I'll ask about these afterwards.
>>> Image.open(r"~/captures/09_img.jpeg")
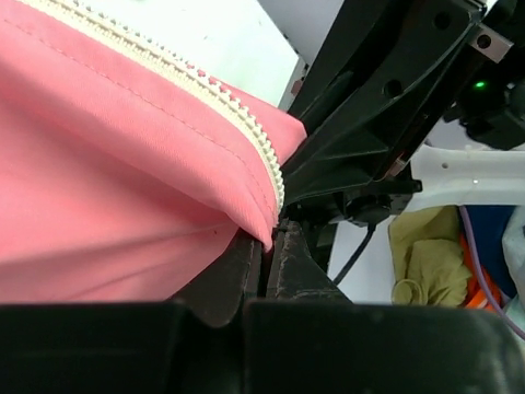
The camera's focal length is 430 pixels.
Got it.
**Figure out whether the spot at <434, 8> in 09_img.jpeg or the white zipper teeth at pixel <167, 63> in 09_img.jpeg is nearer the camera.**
The white zipper teeth at pixel <167, 63> in 09_img.jpeg

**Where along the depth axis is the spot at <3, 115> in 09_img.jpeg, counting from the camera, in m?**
0.118 metres

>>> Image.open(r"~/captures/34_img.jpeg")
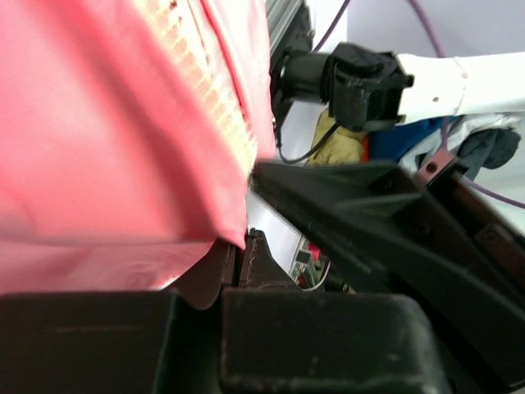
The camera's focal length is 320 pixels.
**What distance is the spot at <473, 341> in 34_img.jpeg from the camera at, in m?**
0.116 metres

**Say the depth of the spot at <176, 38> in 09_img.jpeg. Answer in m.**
0.459 metres

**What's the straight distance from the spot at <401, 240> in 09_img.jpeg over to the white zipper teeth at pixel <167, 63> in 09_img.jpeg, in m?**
0.680 metres

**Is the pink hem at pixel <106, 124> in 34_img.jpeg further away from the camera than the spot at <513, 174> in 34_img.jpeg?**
No

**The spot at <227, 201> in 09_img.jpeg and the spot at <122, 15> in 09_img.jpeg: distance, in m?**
0.365 metres

